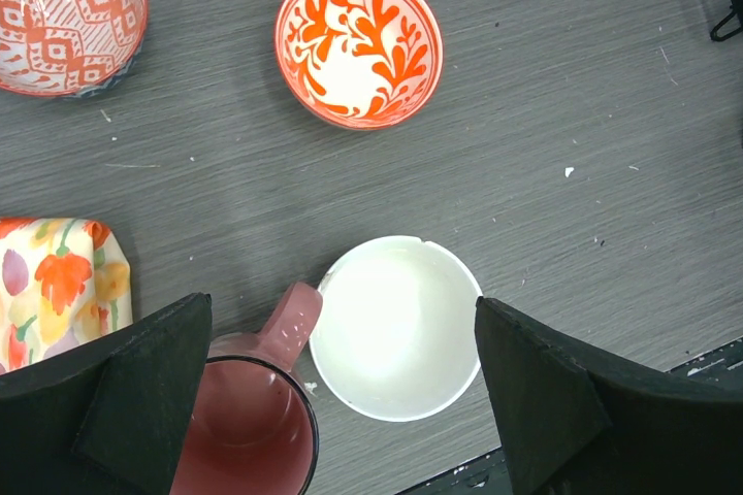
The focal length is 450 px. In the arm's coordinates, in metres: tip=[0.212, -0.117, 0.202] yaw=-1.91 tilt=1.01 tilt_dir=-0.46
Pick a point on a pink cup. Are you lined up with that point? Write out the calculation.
Pink cup: pixel (251, 448)
Going straight down, the gripper lands at: (315, 305)
Gap right in the picture ~ -0.034 m
Gap up in the picture ~ -0.096 m
Picture right, in the arm's axes = (cos(yaw), sin(yaw)) = (cos(-1.91), sin(-1.91)) = (-0.333, -0.943)
Picture up, in the arm's axes = (-sin(yaw), cos(yaw)) = (0.943, -0.333)
Move = gap right * picture right + gap up * picture up = -0.034 * (-0.333, -0.943) + (-0.096) * (0.943, -0.333) = (-0.079, 0.064) m
New position = tip + move = (0.212, -0.117) + (-0.079, 0.064) = (0.133, -0.053) m
Length of the move = sqrt((-0.079)**2 + 0.064**2) = 0.102 m
Lined up (within 0.02 m)? 0.102 >= 0.02, so no
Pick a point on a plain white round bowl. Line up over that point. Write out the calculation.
Plain white round bowl: pixel (393, 348)
Going straight down, the gripper lands at: (315, 305)
Gap right in the picture ~ 0.068 m
Gap up in the picture ~ -0.031 m
Picture right, in the arm's axes = (cos(yaw), sin(yaw)) = (cos(-1.91), sin(-1.91)) = (-0.333, -0.943)
Picture up, in the arm's axes = (-sin(yaw), cos(yaw)) = (0.943, -0.333)
Move = gap right * picture right + gap up * picture up = 0.068 * (-0.333, -0.943) + (-0.031) * (0.943, -0.333) = (-0.052, -0.054) m
New position = tip + move = (0.212, -0.117) + (-0.052, -0.054) = (0.160, -0.171) m
Length of the move = sqrt((-0.052)**2 + (-0.054)**2) = 0.075 m
Lined up already (within 0.02 m)? 0.075 >= 0.02, so no
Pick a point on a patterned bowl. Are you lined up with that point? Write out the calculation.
Patterned bowl: pixel (44, 46)
Going straight down, the gripper lands at: (315, 305)
Gap right in the picture ~ -0.178 m
Gap up in the picture ~ 0.175 m
Picture right, in the arm's axes = (cos(yaw), sin(yaw)) = (cos(-1.91), sin(-1.91)) = (-0.333, -0.943)
Picture up, in the arm's axes = (-sin(yaw), cos(yaw)) = (0.943, -0.333)
Move = gap right * picture right + gap up * picture up = -0.178 * (-0.333, -0.943) + 0.175 * (0.943, -0.333) = (0.224, 0.110) m
New position = tip + move = (0.212, -0.117) + (0.224, 0.110) = (0.436, -0.007) m
Length of the move = sqrt(0.224**2 + 0.110**2) = 0.250 m
Lined up (within 0.02 m)? 0.250 >= 0.02, so no
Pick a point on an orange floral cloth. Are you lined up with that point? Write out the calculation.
Orange floral cloth: pixel (23, 278)
Going straight down, the gripper lands at: (315, 305)
Gap right in the picture ~ -0.166 m
Gap up in the picture ~ 0.016 m
Picture right, in the arm's axes = (cos(yaw), sin(yaw)) = (cos(-1.91), sin(-1.91)) = (-0.333, -0.943)
Picture up, in the arm's axes = (-sin(yaw), cos(yaw)) = (0.943, -0.333)
Move = gap right * picture right + gap up * picture up = -0.166 * (-0.333, -0.943) + 0.016 * (0.943, -0.333) = (0.070, 0.151) m
New position = tip + move = (0.212, -0.117) + (0.070, 0.151) = (0.282, 0.034) m
Length of the move = sqrt(0.070**2 + 0.151**2) = 0.166 m
Lined up (within 0.02 m)? 0.166 >= 0.02, so no
